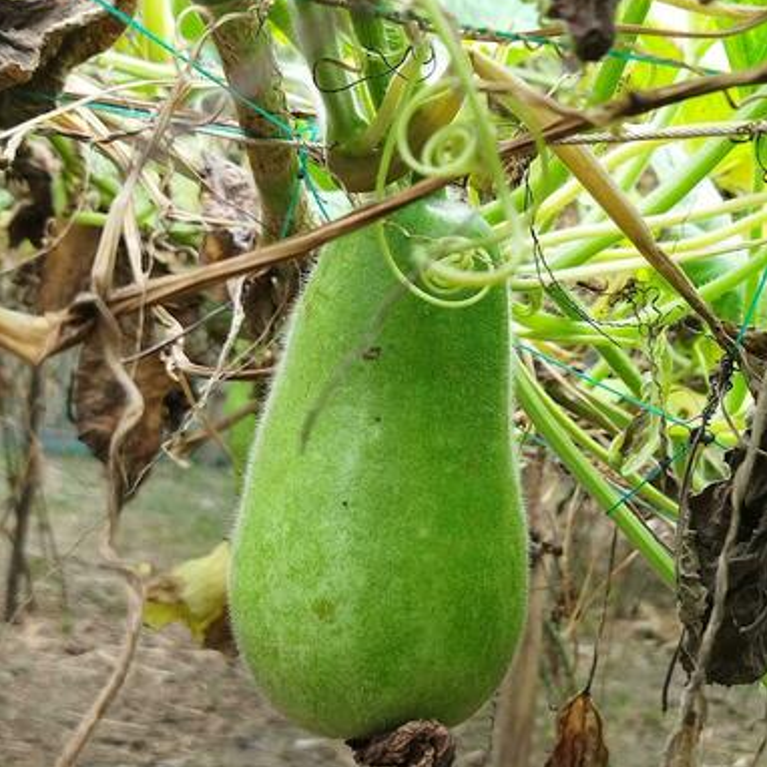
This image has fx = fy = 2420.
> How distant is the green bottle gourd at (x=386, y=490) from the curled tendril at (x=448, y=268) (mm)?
86 mm
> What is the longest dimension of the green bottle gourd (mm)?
202 mm
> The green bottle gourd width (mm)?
103 mm
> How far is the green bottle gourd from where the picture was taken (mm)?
900 mm
